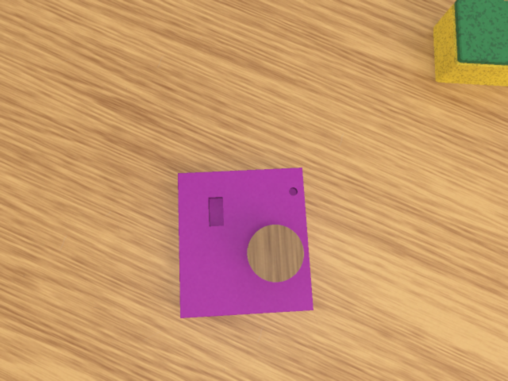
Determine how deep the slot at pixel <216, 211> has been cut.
0.009 m
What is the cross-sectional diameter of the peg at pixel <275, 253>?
0.040 m
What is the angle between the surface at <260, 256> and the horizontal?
0 degrees
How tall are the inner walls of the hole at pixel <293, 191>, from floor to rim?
0.006 m
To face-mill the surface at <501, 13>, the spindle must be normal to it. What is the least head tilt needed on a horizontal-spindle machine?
90 degrees
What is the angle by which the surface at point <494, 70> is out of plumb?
2 degrees
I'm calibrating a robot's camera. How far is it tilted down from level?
80 degrees
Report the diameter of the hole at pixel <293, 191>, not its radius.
0.007 m
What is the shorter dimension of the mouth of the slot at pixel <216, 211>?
0.012 m
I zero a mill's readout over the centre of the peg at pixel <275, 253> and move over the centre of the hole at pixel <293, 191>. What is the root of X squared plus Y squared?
0.051 m
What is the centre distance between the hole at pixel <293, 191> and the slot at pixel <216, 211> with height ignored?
0.063 m
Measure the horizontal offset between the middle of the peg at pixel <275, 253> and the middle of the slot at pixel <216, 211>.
0.055 m
